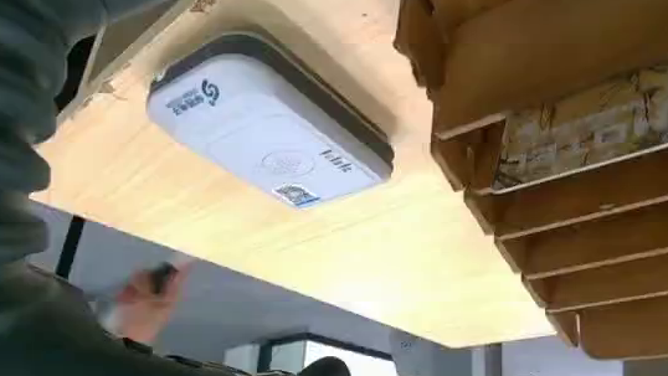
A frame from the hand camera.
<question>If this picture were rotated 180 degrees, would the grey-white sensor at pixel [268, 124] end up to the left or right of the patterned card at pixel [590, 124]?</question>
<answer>right</answer>
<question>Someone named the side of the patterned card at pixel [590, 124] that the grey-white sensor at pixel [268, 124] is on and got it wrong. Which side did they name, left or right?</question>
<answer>right</answer>
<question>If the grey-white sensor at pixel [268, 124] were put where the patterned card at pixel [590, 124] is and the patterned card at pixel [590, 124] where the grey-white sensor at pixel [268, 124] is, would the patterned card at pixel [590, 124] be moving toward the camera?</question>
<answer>no</answer>
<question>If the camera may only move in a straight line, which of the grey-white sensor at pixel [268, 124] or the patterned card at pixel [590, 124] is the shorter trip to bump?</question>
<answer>the patterned card</answer>
